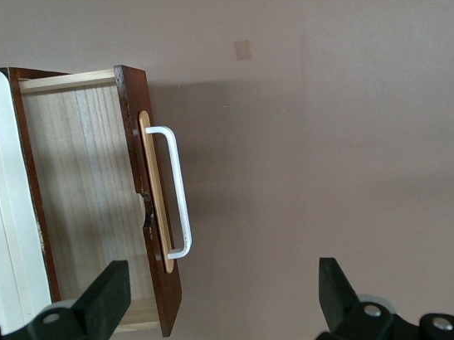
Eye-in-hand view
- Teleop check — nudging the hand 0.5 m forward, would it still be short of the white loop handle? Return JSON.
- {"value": false}
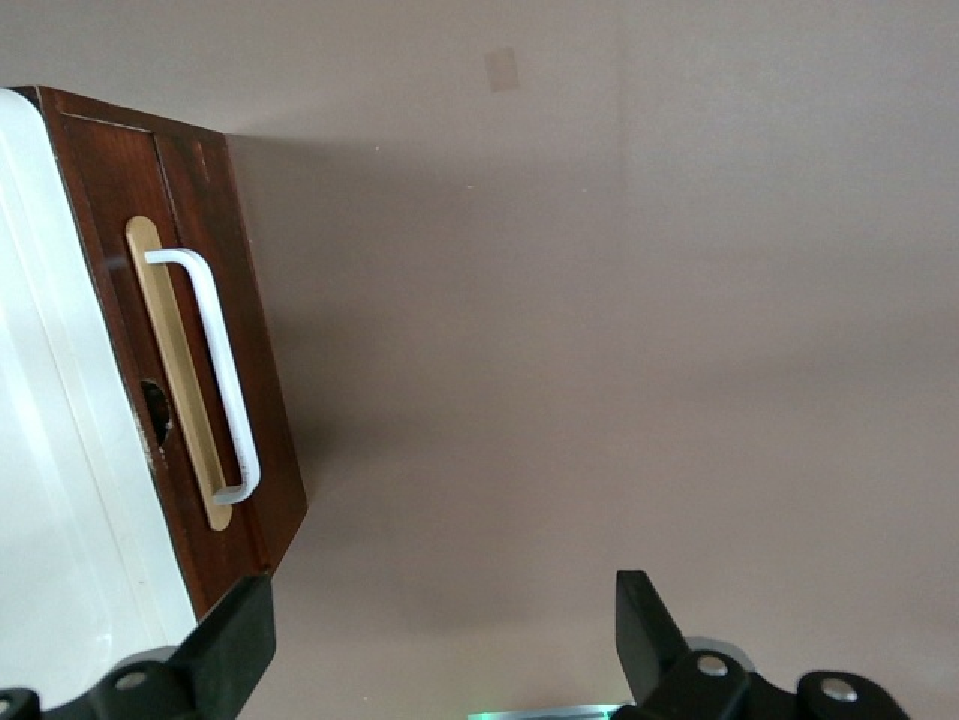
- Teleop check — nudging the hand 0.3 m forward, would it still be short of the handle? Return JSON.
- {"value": false}
